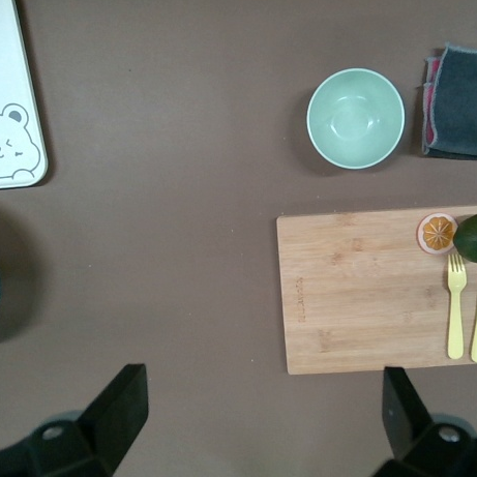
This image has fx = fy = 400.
Jaw opening for the green bowl at pixel 356,115?
It's about 4.7 in across.

Depth to the cutting board at pixel 365,296, please.
Around 22.6 in.

Quick check: how far is the green bowl at pixel 356,115 from the cutting board at pixel 365,296?
Somewhere around 9.9 in.

